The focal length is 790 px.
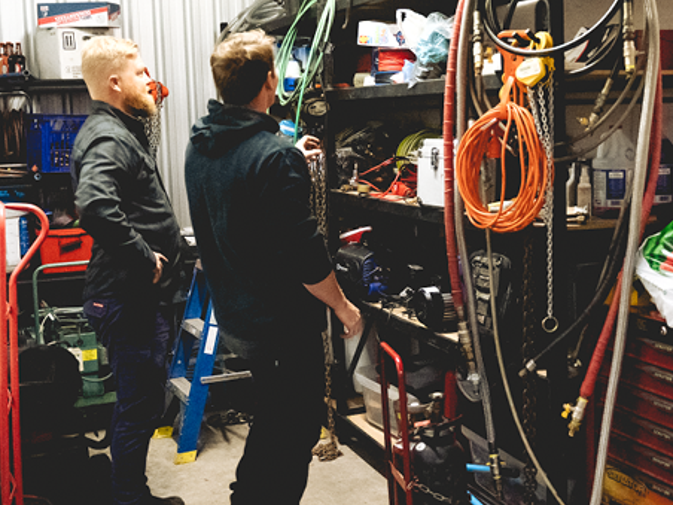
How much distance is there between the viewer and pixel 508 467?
3005mm

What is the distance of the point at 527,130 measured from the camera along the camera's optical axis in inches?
93.0

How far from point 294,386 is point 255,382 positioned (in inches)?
5.9

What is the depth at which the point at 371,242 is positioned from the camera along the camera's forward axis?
388cm

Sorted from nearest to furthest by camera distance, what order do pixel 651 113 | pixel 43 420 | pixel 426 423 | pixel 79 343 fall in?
pixel 651 113 < pixel 426 423 < pixel 43 420 < pixel 79 343

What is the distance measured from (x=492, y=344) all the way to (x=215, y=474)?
1.62m

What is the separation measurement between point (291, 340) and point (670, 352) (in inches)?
45.8

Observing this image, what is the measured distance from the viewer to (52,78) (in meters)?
4.76

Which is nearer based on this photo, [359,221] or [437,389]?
[437,389]

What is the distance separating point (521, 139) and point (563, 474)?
44.7 inches

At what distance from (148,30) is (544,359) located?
372 centimetres

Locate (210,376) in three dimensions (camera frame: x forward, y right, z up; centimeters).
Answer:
(397, -63, -62)

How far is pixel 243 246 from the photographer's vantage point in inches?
98.7

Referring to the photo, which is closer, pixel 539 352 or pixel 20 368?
pixel 539 352

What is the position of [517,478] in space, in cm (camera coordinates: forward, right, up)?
(296, 68, -85)

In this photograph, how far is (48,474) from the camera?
11.3 ft

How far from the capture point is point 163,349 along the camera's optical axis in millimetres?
3152

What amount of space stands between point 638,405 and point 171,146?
3665mm

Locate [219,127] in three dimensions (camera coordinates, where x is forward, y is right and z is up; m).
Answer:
(2.50, -0.37, 0.40)

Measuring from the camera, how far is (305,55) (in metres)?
4.13

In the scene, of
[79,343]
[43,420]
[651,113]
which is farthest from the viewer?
[79,343]

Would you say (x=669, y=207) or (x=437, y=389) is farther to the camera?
(x=437, y=389)

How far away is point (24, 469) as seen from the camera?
339 centimetres
